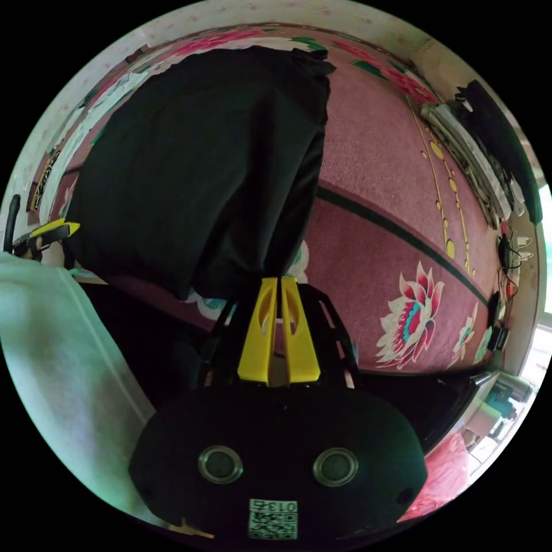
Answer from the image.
Point [391, 194] sits 18.7 centimetres from the camera.
From where the picture was taken, point [329, 275] is about 19.1 centimetres away.
Point [402, 294] lies at roughly 19.7 centimetres from the camera.
Seen from the camera, point [367, 303] lies at a depth of 19.7 centimetres.
The distance from the camera to point [329, 238] comes out to 18.7 centimetres.
Between point [391, 194] and point [329, 238], the distance is 13.5 centimetres.
